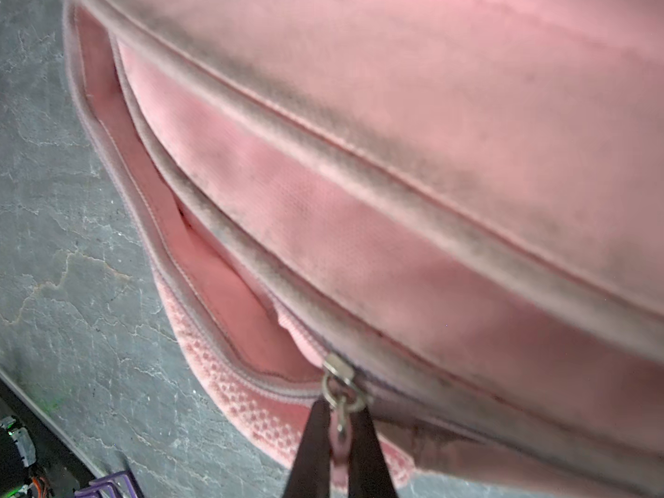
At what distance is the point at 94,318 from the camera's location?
26.5cm

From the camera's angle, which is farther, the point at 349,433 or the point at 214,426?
the point at 214,426

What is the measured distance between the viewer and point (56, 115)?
246mm

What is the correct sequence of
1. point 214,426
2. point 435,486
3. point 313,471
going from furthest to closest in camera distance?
1. point 214,426
2. point 435,486
3. point 313,471

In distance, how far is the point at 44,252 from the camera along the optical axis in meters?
0.283

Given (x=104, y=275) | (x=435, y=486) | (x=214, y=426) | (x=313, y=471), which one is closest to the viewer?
(x=313, y=471)

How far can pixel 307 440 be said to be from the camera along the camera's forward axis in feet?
0.260

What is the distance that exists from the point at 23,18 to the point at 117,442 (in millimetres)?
323

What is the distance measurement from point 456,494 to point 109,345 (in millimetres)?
263

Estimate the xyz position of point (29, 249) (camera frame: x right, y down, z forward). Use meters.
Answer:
(-0.270, 0.000, 0.294)

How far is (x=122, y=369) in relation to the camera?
0.847 feet

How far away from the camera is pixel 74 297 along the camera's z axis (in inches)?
10.75

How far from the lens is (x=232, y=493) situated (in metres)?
0.222

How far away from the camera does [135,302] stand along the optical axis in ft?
0.780

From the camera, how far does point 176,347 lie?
224mm

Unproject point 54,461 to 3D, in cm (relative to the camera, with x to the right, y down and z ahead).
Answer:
(-25.8, 18.4, 31.2)

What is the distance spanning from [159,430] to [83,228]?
6.16 inches

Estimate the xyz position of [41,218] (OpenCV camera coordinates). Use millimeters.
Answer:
(-246, -25, 278)

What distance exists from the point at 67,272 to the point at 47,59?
0.506ft

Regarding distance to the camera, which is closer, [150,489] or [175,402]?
[175,402]

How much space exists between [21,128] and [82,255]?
117 millimetres

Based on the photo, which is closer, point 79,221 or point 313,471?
point 313,471

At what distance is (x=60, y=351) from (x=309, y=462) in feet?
1.075
